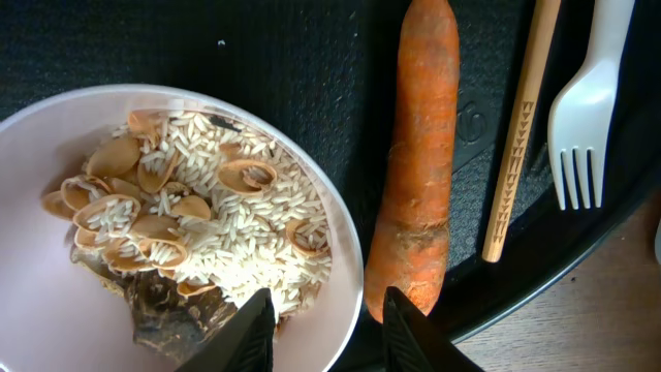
(1) Please estimate how far the carrot at (418,176) lies ahead of the gripper tips along its pointing axis. Answer in a sentence.
Solution: In the gripper's forward direction, the gap from the tips to the carrot at (418,176) measures 3.7 cm.
(2) Please estimate how far the bowl at (31,289) lies ahead of the gripper tips along its pointing axis. Answer in a sentence.
Solution: In the gripper's forward direction, the gap from the tips to the bowl at (31,289) measures 1.5 cm.
(3) Please estimate how far the wooden chopstick at (516,135) lies ahead of the gripper tips along its pointing axis. Answer in a sentence.
Solution: In the gripper's forward direction, the gap from the tips to the wooden chopstick at (516,135) measures 5.9 cm.
(4) Please estimate how far the raised round stamp at (477,123) lies ahead of the gripper tips along its pointing axis. Answer in a sentence.
Solution: In the gripper's forward direction, the gap from the tips to the raised round stamp at (477,123) measures 6.4 cm.
(5) Please estimate how far the black round tray at (311,52) lies ahead of the gripper tips along its pointing axis. Answer in a sentence.
Solution: In the gripper's forward direction, the gap from the tips to the black round tray at (311,52) measures 6.3 cm.
(6) Please give the horizontal and the vertical move that line up the jaws with the raised round stamp at (477,123). Answer in a sentence.
Solution: The end effector points straight at the raised round stamp at (477,123) after shifting 6.1 cm to the right and 3.5 cm up.
